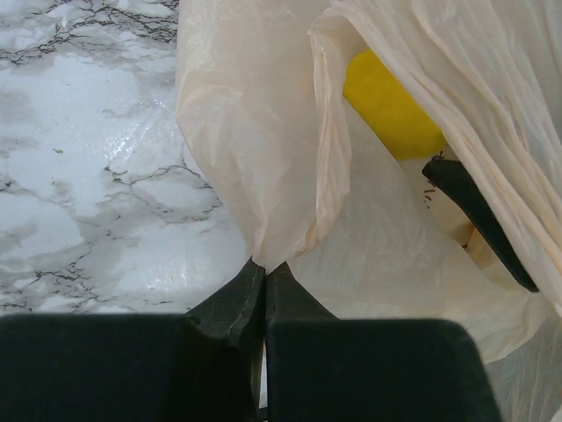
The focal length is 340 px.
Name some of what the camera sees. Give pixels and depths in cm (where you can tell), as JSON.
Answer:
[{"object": "crinkled peach plastic bag", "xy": [255, 132], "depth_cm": 16.7}, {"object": "yellow fruit", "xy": [386, 110]}]

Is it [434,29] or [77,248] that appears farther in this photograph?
[77,248]

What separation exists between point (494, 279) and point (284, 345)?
0.879 feet

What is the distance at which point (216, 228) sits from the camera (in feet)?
0.839

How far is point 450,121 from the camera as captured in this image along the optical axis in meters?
0.137

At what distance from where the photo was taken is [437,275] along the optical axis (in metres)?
0.252

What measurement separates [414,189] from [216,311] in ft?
0.714

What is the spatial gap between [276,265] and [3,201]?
0.731 ft

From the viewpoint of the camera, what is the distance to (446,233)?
26.3 cm

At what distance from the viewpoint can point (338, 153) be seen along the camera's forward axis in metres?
0.150

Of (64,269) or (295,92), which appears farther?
(64,269)

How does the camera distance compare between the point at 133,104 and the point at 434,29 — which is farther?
the point at 133,104

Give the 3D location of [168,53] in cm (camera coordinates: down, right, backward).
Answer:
(-10.9, -7.8, -23.0)

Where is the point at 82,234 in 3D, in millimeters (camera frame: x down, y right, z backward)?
(14, -144, -245)

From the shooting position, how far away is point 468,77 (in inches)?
5.35

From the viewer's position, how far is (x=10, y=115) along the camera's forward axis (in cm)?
22.6

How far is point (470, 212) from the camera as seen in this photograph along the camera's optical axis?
0.582 ft

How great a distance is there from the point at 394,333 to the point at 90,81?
261 mm
